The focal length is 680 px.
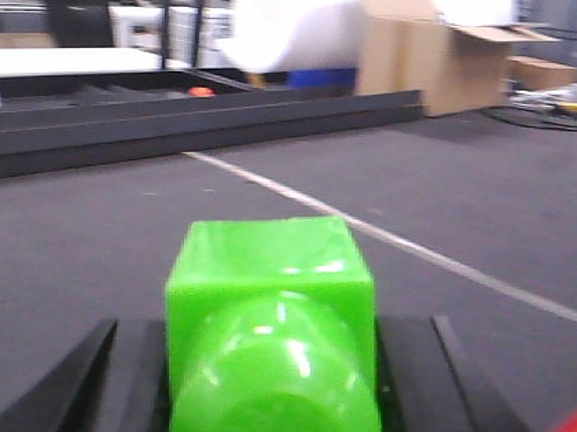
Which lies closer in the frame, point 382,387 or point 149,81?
point 382,387

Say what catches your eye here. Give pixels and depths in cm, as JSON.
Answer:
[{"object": "white roll", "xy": [305, 10], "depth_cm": 191.3}, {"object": "dark rail", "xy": [111, 130], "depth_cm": 120.2}, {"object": "bright green block", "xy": [271, 324], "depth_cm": 9.9}, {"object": "dark grey conveyor", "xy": [4, 269], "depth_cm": 79.5}, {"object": "cardboard box", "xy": [443, 56], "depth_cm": 176.1}]

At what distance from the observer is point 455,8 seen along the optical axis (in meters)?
2.25

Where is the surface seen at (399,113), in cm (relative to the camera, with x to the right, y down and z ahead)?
(28.1, -26.3, 173.2)

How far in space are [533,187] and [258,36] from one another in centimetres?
109.7

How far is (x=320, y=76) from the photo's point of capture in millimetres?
2168

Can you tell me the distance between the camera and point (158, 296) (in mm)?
735

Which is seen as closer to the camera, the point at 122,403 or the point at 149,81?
the point at 122,403

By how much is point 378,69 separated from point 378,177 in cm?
69.3

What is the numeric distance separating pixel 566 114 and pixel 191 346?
83.06 inches

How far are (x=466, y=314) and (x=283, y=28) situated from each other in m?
1.36

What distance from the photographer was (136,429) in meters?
0.10

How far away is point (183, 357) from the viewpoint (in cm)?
10.6

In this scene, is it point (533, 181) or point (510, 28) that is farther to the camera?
point (510, 28)

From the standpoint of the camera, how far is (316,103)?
1501 millimetres

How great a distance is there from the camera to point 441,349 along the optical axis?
0.11 metres

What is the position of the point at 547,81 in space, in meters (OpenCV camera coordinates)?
(0.894, -0.468, 2.380)

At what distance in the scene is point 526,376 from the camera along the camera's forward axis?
0.69 metres
